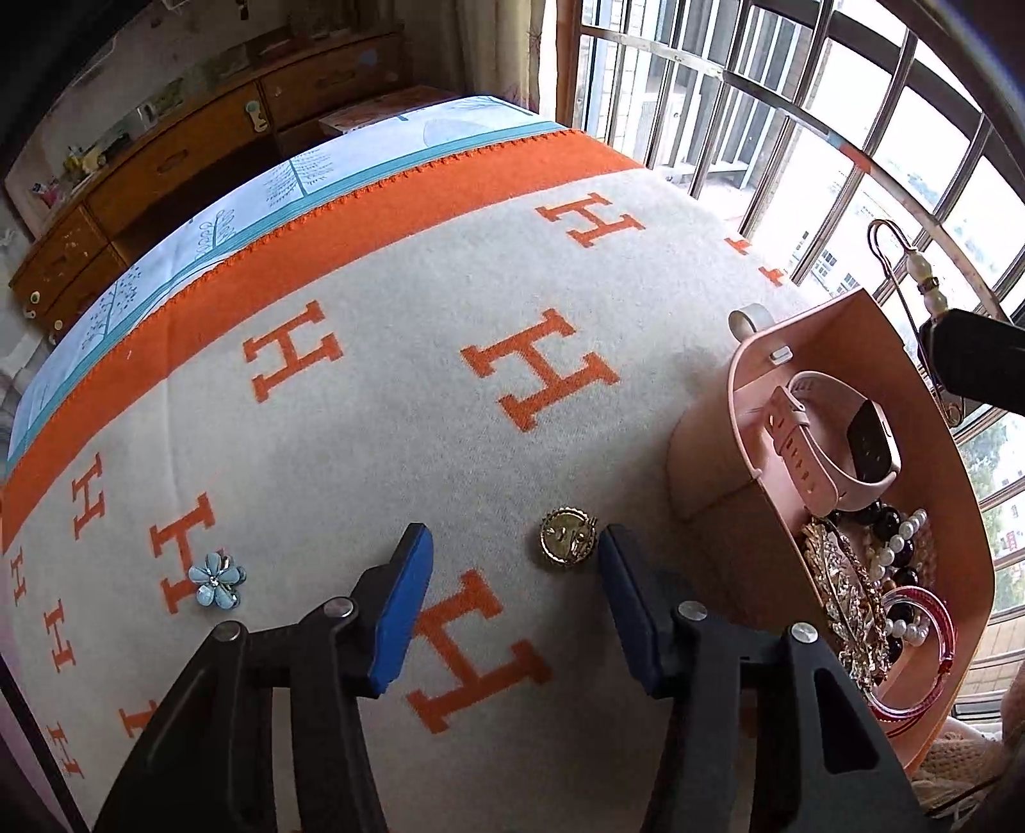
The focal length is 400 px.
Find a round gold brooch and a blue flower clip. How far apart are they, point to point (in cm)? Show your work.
Round gold brooch: at (565, 537), depth ~ 12.5 cm
Blue flower clip: at (216, 580), depth ~ 10.7 cm
Difference in the image plane ~ 12.6 cm
Depth difference = 12.5 - 10.7 = 1.8 cm
Total distance = sqrt(difference in the image plane**2 + depth difference**2) = sqrt(12.6**2 + 1.8**2) = 12.7 cm
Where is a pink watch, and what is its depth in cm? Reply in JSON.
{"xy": [827, 436], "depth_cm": 13.7}
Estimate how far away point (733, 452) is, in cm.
8.9
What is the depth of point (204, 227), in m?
0.224
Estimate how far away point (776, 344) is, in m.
0.117
